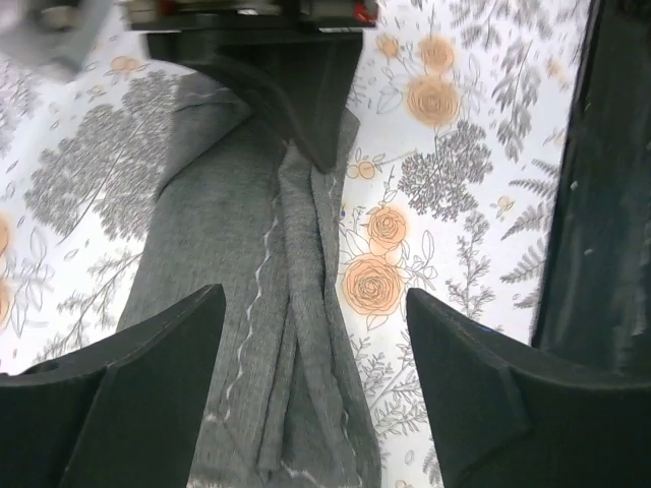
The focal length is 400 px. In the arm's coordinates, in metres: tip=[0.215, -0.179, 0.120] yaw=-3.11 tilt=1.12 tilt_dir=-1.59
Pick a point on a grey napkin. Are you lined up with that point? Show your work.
Grey napkin: pixel (245, 221)
Spot straight below the gripper: (299, 312)
Offset right in the image ~ -0.034 m
Offset up in the image ~ 0.057 m
Image right, in the arm's axes = (cos(yaw), sin(yaw)) = (cos(-3.11), sin(-3.11)) = (-1.000, -0.032)
Image up, in the arm's axes = (-sin(yaw), cos(yaw)) = (0.032, -1.000)
Move = offset right * image right + offset up * image up = -0.034 * (-1.000, -0.032) + 0.057 * (0.032, -1.000) = (0.036, -0.056) m
New position = tip + move = (0.215, -0.179) + (0.036, -0.056) = (0.251, -0.235) m
Length of the move = sqrt(0.036**2 + (-0.056)**2) = 0.067 m
Lined up (within 0.02 m)? 0.067 >= 0.02, so no
